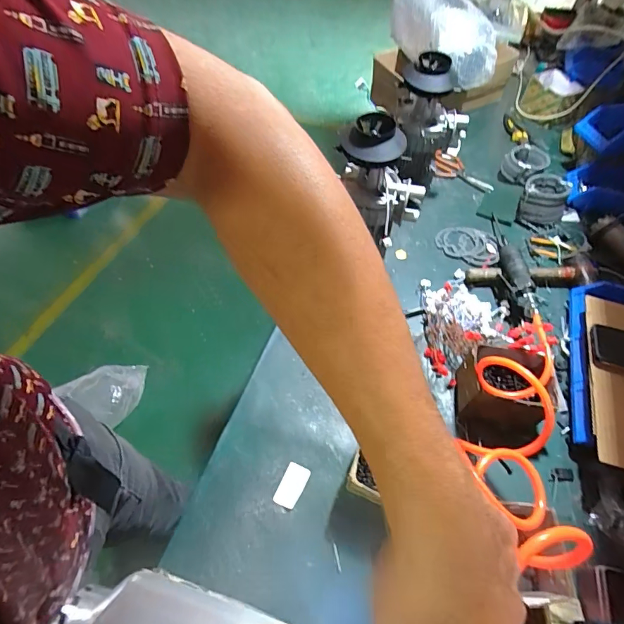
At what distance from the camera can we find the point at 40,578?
320 mm

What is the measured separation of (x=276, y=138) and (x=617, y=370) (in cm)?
73.2

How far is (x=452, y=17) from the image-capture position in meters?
1.039

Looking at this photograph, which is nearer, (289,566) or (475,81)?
(289,566)

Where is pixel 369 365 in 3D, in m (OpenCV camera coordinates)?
(0.028, 0.026, 0.194)

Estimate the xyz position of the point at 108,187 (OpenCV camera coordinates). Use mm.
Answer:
(-96, -59, 192)

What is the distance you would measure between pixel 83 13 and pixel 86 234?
1929 mm

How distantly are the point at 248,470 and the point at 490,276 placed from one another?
2.088 feet

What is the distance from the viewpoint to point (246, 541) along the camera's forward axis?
61.5 centimetres

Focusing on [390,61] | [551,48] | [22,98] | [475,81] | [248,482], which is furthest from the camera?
[551,48]

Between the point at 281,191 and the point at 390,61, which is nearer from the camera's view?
the point at 281,191

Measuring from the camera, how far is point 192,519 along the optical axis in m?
0.623

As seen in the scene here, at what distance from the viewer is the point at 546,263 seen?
36.23 inches

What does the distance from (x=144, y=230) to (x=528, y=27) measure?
194.3 cm

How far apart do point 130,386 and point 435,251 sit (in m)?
1.066

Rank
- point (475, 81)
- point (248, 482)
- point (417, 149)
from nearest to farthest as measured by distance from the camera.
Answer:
point (248, 482), point (417, 149), point (475, 81)

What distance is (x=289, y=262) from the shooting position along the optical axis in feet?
0.655

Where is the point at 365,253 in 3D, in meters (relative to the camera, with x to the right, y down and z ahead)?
(0.028, -0.031, 0.209)

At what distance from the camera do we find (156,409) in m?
1.488

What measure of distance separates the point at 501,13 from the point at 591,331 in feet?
5.479

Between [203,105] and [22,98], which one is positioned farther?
[203,105]

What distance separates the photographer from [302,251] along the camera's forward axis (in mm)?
198

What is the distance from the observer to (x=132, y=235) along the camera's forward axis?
1895 mm
